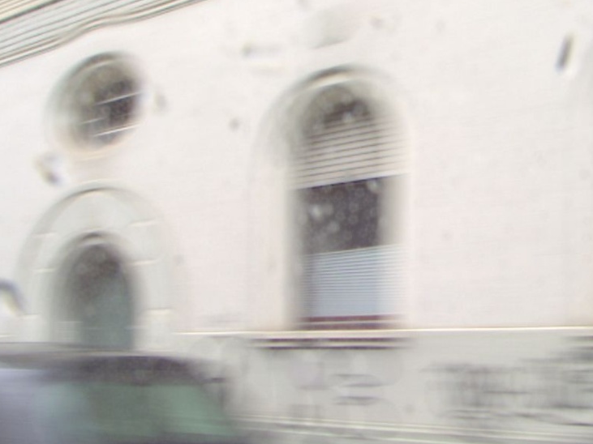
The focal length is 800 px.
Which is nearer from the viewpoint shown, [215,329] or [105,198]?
[215,329]

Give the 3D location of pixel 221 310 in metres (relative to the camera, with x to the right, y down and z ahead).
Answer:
(-0.73, 0.79, 7.37)

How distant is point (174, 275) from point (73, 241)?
1.65 metres

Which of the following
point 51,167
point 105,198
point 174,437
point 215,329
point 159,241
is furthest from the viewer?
point 51,167

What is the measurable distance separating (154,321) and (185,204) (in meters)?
1.13

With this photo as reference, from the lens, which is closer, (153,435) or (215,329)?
(153,435)

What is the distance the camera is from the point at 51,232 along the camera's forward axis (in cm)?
905

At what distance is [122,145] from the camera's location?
854cm

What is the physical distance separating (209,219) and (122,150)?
58.2 inches

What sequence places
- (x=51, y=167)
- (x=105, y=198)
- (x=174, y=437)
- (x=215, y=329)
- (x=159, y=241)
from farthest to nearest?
(x=51, y=167) → (x=105, y=198) → (x=159, y=241) → (x=215, y=329) → (x=174, y=437)

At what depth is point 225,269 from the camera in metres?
7.39

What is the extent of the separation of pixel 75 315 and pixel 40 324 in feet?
1.21

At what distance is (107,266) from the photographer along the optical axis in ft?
29.3

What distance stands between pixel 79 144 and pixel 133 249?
1618mm

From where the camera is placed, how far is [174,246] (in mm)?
7816

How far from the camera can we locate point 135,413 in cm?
363

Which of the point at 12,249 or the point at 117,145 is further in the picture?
the point at 12,249

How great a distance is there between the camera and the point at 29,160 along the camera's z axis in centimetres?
946

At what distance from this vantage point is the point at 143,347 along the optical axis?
25.9 ft

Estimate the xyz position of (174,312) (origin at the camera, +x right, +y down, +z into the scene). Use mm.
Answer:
(-1195, 836, 7708)

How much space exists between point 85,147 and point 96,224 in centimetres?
101

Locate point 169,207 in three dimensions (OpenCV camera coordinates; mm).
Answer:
(-1249, -118, 7928)

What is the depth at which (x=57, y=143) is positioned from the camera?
9223 millimetres
